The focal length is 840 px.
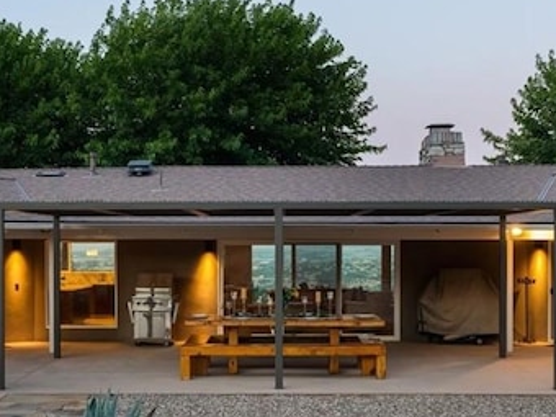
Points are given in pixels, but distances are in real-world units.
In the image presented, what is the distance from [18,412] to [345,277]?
323 inches

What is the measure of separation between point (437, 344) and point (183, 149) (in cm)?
1333

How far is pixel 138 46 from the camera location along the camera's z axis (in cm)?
2850

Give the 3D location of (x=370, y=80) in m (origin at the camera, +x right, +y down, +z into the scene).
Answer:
(3.40, -4.68, 30.98)

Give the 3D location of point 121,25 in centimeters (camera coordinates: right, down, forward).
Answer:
(-544, -637, 2956)

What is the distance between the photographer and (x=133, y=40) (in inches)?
1123

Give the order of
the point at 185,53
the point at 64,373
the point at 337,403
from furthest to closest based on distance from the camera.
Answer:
the point at 185,53, the point at 64,373, the point at 337,403

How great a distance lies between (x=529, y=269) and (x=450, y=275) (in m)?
1.55

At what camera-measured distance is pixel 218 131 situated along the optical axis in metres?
27.0

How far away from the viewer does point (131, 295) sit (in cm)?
1601

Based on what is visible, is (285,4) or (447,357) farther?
(285,4)

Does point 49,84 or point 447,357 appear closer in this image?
point 447,357

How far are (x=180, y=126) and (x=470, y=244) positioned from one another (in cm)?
1305

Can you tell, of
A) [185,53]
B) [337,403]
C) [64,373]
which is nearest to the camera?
[337,403]

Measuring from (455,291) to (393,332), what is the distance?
1.51m

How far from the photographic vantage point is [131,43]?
92.9 ft

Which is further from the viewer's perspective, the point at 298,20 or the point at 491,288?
the point at 298,20

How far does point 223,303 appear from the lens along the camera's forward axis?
15908 mm

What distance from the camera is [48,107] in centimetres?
2762

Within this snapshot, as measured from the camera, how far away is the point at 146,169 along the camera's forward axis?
17.4m

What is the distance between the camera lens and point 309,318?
12.6m

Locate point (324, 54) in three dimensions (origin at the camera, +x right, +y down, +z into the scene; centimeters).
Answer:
(165, -541, 2982)

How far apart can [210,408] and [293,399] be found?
1168 mm
